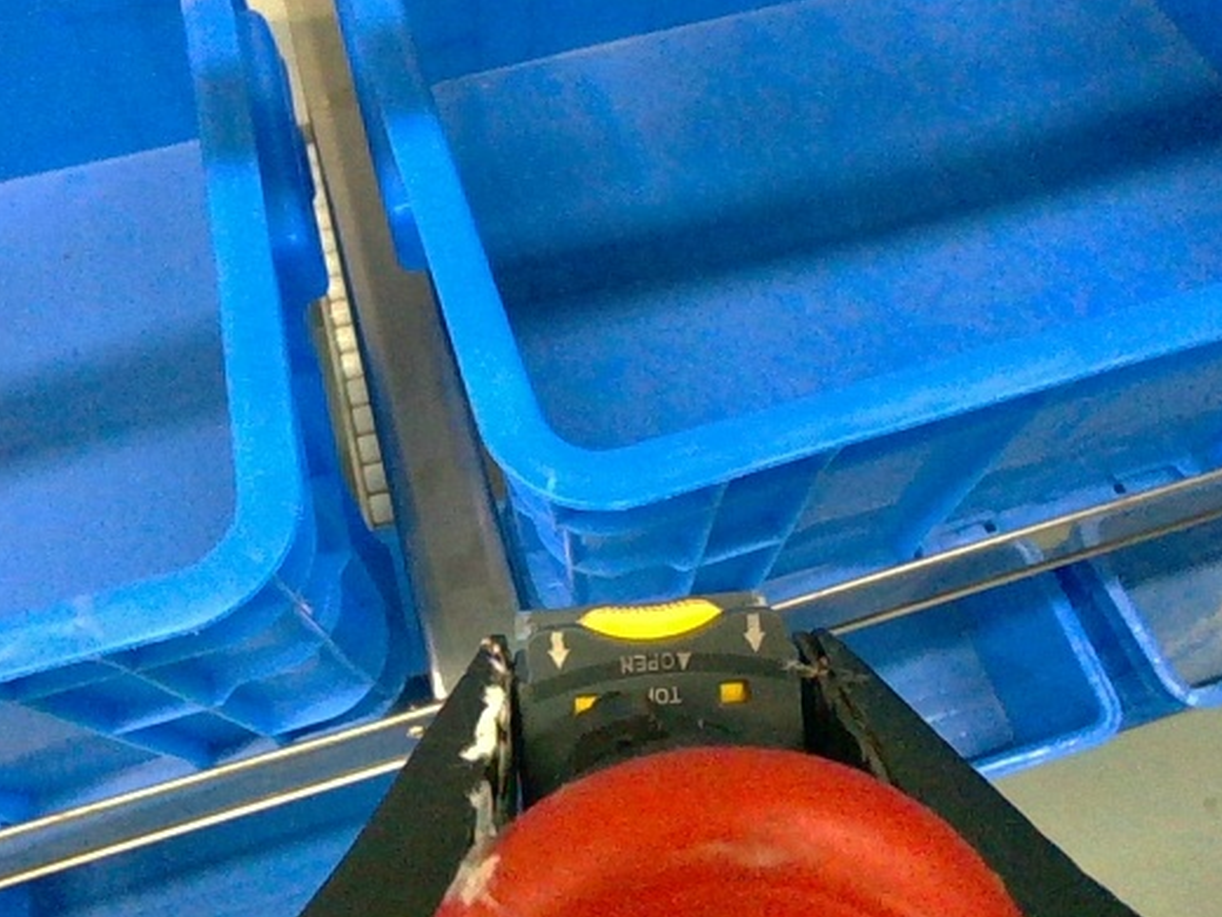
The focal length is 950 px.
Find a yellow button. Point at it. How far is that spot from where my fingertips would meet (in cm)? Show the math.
Where the fingertips would meet: at (659, 672), depth ≈ 10.0 cm
Yellow button: at (666, 619), depth ≈ 9.0 cm
Ahead = object depth - fingertip depth = 9.0 - 10.0 = -1.0 cm
Right of the fingertips ≈ 0.0 cm
Down from the fingertips ≈ -0.7 cm
Straight-line distance = sqrt(ahead^2 + right^2 + down^2) = sqrt((-1.0)^2 + 0.0^2 + (-0.7)^2) = 1.2 cm
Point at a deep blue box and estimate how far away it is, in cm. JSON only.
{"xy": [849, 212], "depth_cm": 45.3}
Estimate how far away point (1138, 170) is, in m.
0.46
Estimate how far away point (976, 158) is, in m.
0.47
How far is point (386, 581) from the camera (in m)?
0.35
